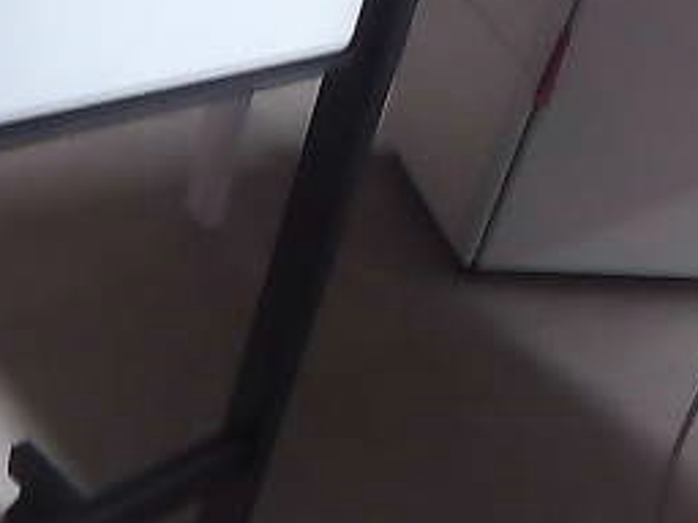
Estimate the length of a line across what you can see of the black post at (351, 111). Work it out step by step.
Actual size ~ 4.3 cm
Edge pixels: (316, 100), (378, 121)
Size in pixels = sqrt((378 - 316)**2 + (121 - 100)**2) = 65 px
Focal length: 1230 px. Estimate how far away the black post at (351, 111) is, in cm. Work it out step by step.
Distance from the camera = focal length * actual size / size in pixels = 1230 * 4.3 / 65 = 81.4 cm
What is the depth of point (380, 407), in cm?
155.8
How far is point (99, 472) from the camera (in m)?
1.391
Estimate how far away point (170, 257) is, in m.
1.765
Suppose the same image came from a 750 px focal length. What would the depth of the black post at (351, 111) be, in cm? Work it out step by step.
Distance from the camera = focal length * actual size / size in pixels = 750 * 4.3 / 65 = 49.6 cm
